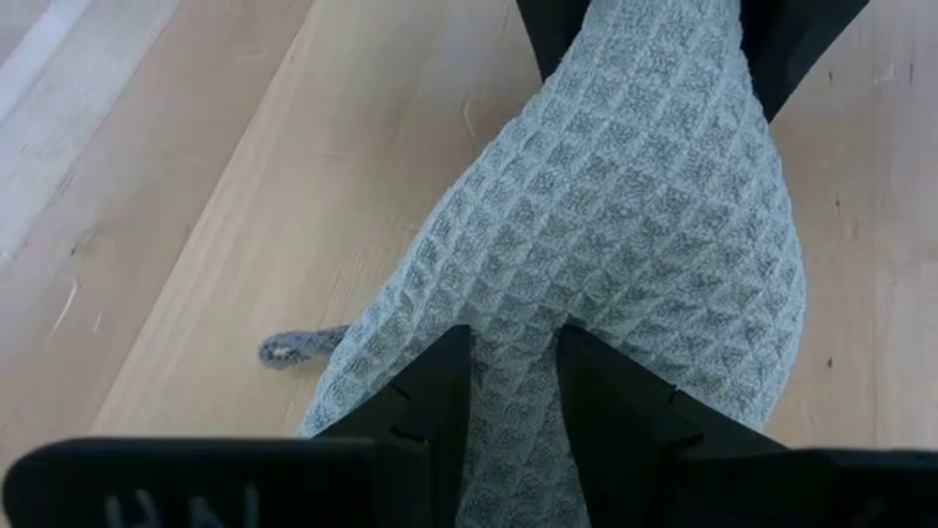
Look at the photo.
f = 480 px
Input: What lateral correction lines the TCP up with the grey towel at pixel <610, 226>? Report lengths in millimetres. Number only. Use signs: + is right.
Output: 18
